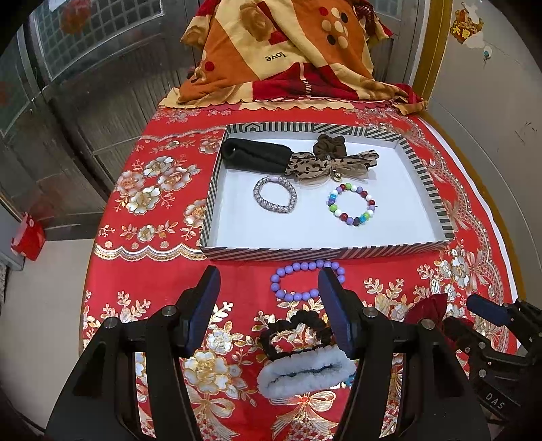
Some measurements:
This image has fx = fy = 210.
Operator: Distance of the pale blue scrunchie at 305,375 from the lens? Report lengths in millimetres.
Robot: 139
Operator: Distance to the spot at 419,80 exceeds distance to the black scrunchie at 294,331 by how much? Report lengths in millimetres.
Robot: 362
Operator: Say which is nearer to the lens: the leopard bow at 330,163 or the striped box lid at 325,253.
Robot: striped box lid
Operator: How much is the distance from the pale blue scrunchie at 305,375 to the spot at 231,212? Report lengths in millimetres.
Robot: 209
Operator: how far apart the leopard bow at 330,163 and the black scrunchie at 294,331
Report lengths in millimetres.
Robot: 233
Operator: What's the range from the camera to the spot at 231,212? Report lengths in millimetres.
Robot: 272
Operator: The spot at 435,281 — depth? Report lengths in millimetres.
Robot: 210
